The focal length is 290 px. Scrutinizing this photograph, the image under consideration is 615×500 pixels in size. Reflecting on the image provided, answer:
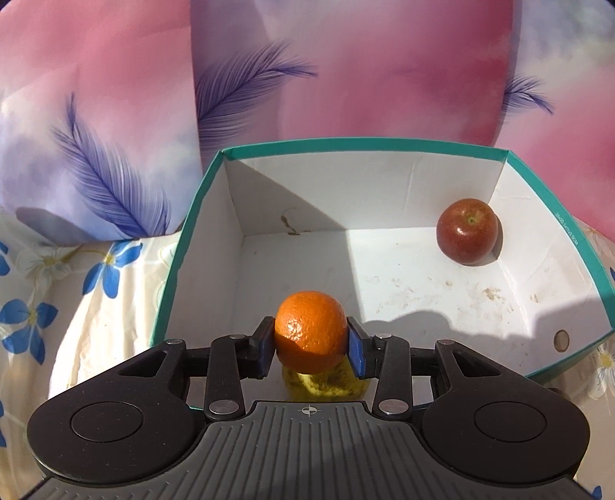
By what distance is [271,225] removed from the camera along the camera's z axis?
30.1 cm

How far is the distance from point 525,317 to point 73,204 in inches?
20.68

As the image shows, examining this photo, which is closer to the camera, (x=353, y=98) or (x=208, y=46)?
(x=208, y=46)

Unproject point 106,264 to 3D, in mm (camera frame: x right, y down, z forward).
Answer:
(-250, 13, 294)

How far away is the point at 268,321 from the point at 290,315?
1.3 cm

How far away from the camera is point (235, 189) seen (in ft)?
0.861

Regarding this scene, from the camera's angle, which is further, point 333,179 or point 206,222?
point 333,179

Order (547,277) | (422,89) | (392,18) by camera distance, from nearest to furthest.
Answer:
(547,277) → (392,18) → (422,89)

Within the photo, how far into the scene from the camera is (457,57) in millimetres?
253

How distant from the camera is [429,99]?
0.978ft

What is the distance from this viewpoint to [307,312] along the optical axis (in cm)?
12.3

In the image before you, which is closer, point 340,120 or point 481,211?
point 481,211

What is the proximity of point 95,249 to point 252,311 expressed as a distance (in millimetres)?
252

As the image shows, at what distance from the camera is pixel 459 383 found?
2.53 inches

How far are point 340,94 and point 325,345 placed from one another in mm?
280

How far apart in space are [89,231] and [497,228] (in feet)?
1.619

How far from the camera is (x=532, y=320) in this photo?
208mm

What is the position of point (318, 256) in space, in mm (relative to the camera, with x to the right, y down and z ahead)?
(11, 3, 286)

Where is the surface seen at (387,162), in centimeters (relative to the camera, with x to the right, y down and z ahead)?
(7.3, -8.3, 24.8)

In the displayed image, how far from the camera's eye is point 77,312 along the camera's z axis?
0.249m

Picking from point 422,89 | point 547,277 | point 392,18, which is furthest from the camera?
point 422,89

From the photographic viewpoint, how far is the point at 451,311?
0.775 feet

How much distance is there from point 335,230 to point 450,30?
0.284m
